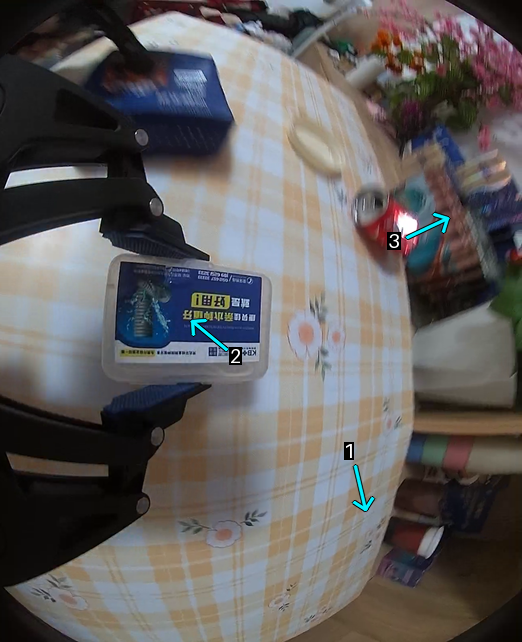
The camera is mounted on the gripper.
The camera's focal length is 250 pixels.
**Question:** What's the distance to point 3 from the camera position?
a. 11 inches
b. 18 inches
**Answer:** a. 11 inches

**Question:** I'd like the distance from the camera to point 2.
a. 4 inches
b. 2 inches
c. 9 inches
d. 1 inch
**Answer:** a. 4 inches

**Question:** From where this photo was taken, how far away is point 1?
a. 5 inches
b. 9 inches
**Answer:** b. 9 inches

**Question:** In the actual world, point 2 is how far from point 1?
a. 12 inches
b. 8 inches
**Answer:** a. 12 inches

